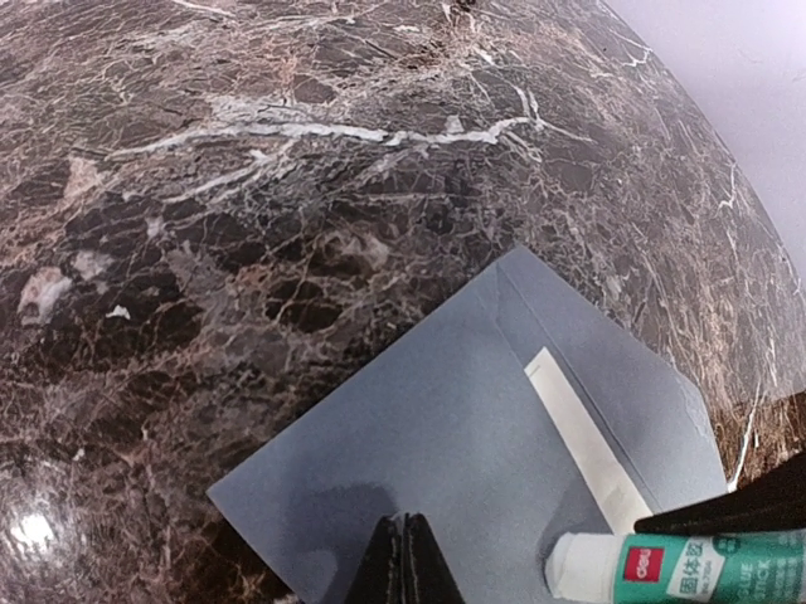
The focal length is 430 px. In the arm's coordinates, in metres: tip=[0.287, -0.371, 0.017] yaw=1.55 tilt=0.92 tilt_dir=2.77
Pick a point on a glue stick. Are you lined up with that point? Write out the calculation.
Glue stick: at (595, 569)
Going straight down, the gripper lands at: (392, 530)
Gap right in the image ~ 0.051 m
Gap up in the image ~ -0.017 m
Image right, in the arm's axes = (cos(yaw), sin(yaw)) = (cos(1.55), sin(1.55)) = (0.021, 1.000)
Image up, in the arm's axes = (-sin(yaw), cos(yaw)) = (-1.000, 0.021)
Move = gap right * image right + gap up * image up = 0.051 * (0.021, 1.000) + (-0.017) * (-1.000, 0.021) = (0.018, 0.051) m
New position = tip + move = (0.287, -0.371) + (0.018, 0.051) = (0.305, -0.320) m
Distance to move = sqrt(0.018**2 + 0.051**2) = 0.054 m
Lined up (within 0.02 m)? 0.054 >= 0.02, so no
